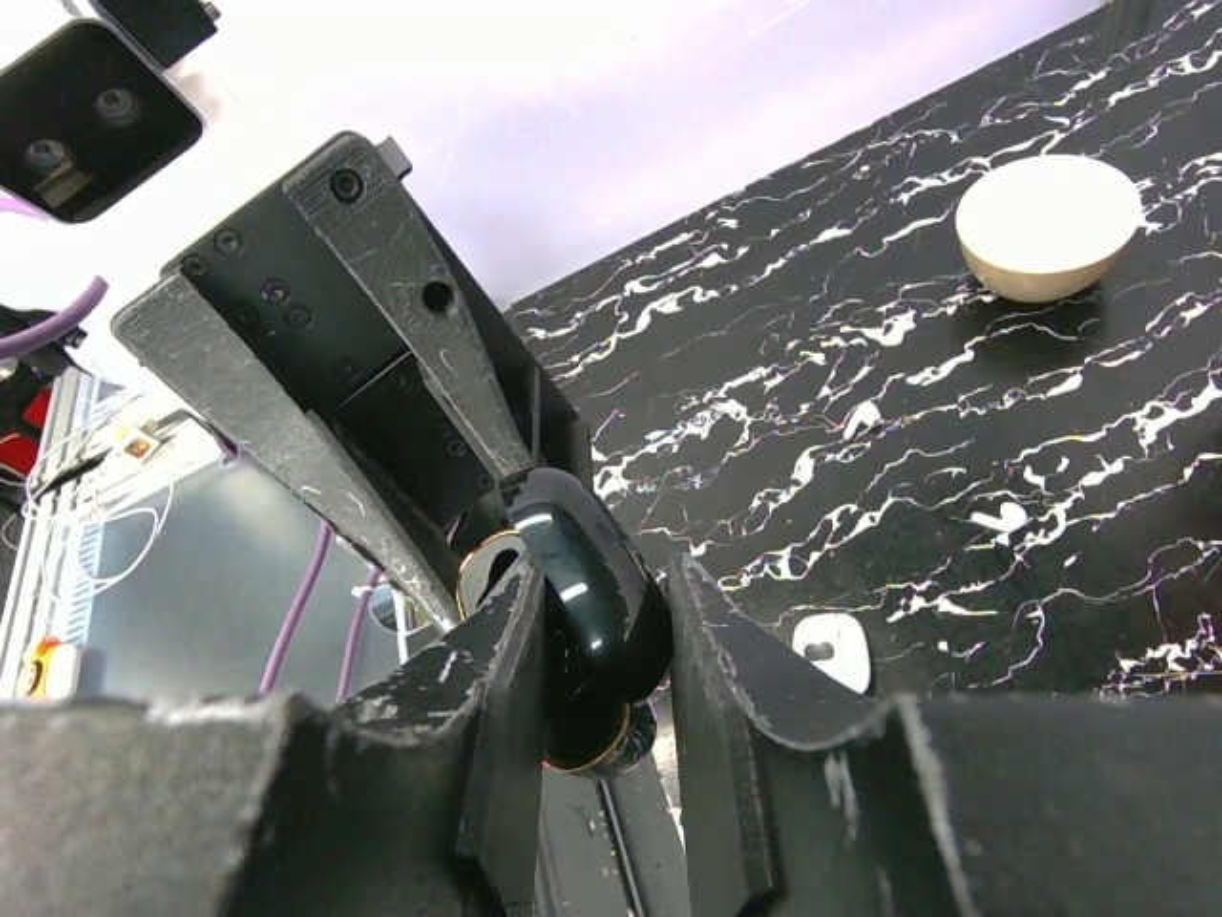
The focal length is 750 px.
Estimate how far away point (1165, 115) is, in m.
0.607
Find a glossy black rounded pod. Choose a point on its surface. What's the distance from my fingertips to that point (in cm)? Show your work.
Where the fingertips would meet: at (609, 564), depth ≈ 14.9 cm
Glossy black rounded pod: at (613, 602), depth ≈ 12.7 cm
Ahead = object depth - fingertip depth = 12.7 - 14.9 = -2.2 cm
Right of the fingertips ≈ 0.1 cm
Down from the fingertips ≈ 0.4 cm
Total distance = √(ahead² + right² + down²) = √((-2.2)² + 0.1² + 0.4²) = 2.2 cm
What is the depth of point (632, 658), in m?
0.125
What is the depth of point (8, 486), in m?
1.845
